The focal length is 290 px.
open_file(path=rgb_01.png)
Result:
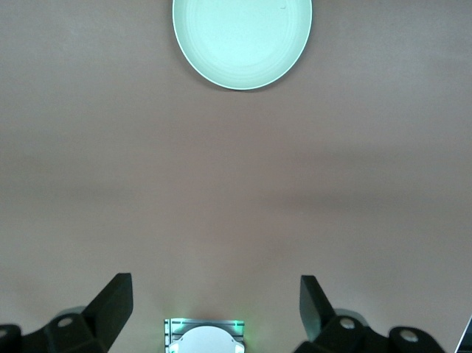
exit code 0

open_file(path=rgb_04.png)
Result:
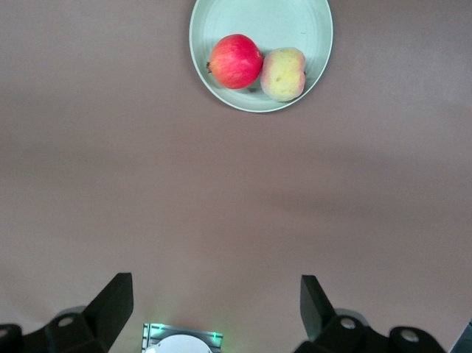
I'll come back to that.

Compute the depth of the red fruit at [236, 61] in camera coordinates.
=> 0.417 meters
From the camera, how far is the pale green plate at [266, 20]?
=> 0.463 meters
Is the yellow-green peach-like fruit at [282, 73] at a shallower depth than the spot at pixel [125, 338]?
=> yes
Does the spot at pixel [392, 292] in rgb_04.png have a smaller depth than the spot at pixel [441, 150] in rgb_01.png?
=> no
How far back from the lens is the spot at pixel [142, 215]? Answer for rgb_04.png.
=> 0.585 meters
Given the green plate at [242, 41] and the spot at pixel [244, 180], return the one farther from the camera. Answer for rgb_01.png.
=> the spot at pixel [244, 180]
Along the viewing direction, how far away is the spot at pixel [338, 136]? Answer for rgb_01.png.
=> 0.550 meters
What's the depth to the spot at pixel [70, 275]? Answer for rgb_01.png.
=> 0.638 meters
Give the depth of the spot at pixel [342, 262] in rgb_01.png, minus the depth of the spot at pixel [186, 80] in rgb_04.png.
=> 0.150 meters
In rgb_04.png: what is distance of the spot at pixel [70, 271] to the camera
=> 0.636 meters
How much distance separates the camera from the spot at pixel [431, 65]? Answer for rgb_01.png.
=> 0.512 meters
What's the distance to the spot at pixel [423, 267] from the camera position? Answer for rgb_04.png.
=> 0.627 meters
